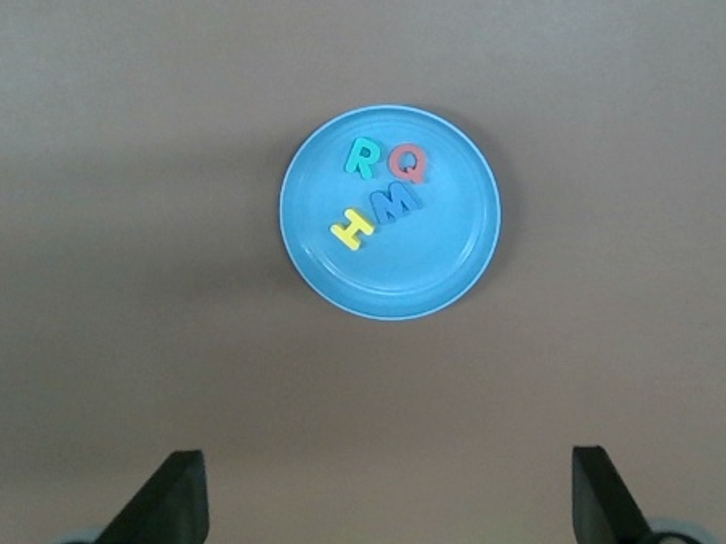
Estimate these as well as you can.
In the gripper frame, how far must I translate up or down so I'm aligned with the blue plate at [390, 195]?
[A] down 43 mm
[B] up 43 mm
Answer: B
